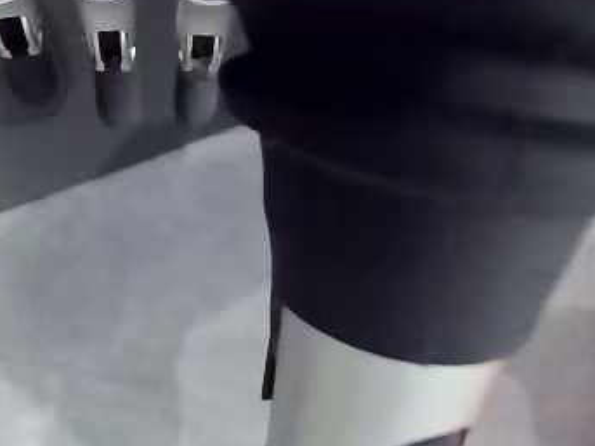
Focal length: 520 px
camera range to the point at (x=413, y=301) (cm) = 6.2
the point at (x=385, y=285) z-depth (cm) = 6.2
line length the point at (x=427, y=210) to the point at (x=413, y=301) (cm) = 1.2
